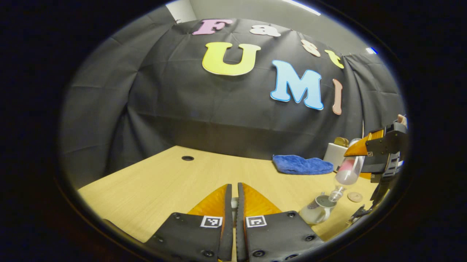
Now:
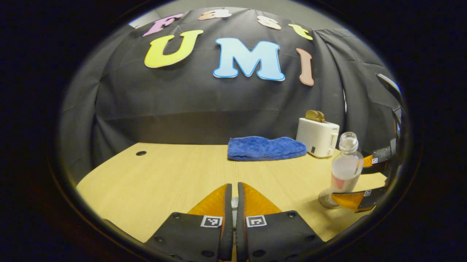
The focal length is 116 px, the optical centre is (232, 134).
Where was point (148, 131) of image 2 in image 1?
[193, 135]
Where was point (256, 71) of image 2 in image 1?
[303, 99]
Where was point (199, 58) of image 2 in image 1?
[257, 76]
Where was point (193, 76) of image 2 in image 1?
[252, 93]
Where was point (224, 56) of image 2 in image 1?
[279, 79]
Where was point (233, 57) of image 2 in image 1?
[287, 82]
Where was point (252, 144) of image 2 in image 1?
[294, 161]
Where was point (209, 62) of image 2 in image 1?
[266, 81]
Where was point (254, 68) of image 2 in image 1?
[302, 96]
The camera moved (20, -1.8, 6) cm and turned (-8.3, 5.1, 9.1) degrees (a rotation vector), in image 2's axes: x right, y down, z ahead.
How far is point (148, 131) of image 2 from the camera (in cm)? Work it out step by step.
Match in image 1: (193, 135)
Lens distortion: too large to triangulate
Depth by eye ≈ 52.6 cm
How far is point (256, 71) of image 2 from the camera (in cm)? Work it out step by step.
Match in image 1: (303, 99)
Lens distortion: too large to triangulate
Depth by eye ≈ 50.0 cm
